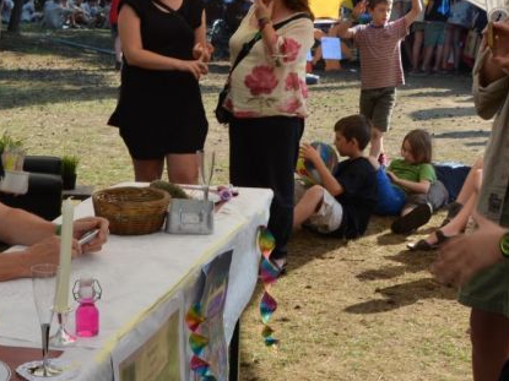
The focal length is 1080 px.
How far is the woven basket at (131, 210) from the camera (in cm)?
326.4
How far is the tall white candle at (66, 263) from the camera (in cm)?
209.6
